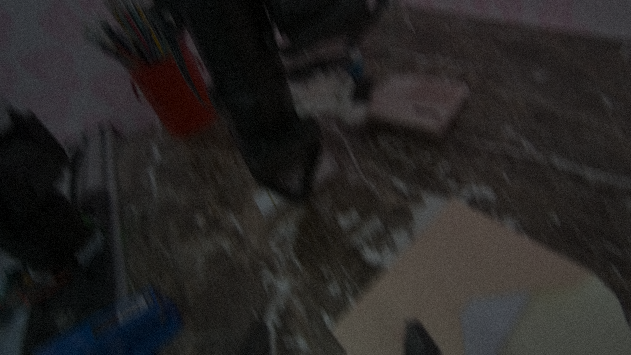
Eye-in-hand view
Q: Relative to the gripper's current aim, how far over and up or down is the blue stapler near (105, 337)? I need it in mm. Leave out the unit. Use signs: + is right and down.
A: (-163, 114)
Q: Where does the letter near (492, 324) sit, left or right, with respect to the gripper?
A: right
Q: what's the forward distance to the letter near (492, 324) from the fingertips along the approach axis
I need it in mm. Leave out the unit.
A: 66
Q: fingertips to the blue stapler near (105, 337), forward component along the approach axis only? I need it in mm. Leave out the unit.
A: 69
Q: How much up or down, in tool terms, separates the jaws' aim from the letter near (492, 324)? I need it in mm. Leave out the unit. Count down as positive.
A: 100
